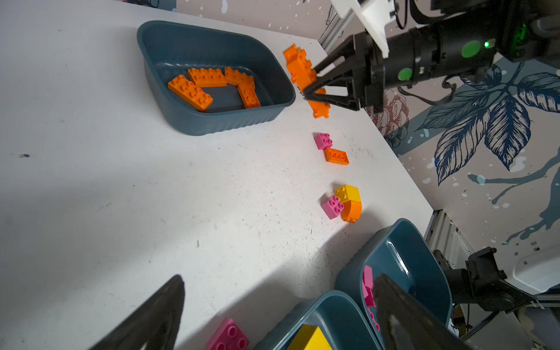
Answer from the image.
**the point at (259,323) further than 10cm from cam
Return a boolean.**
true

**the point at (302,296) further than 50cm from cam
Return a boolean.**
false

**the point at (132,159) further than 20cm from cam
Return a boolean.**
true

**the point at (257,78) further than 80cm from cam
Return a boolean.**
false

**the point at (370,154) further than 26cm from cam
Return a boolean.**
true

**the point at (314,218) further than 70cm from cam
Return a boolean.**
false

